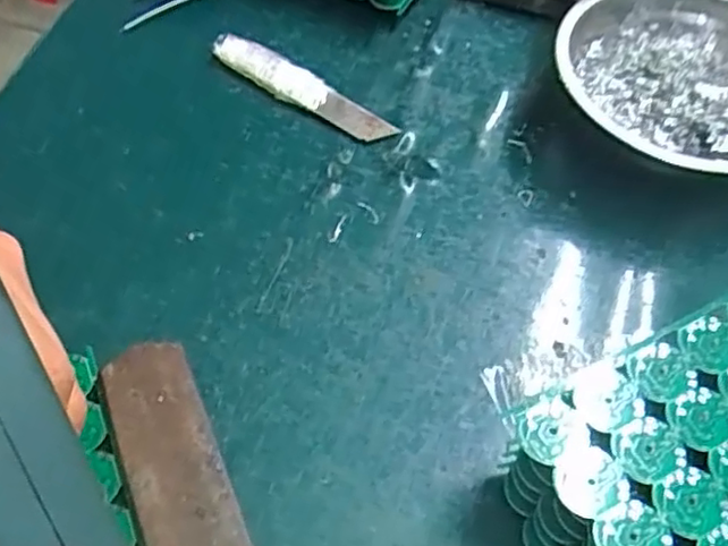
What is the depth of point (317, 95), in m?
0.371
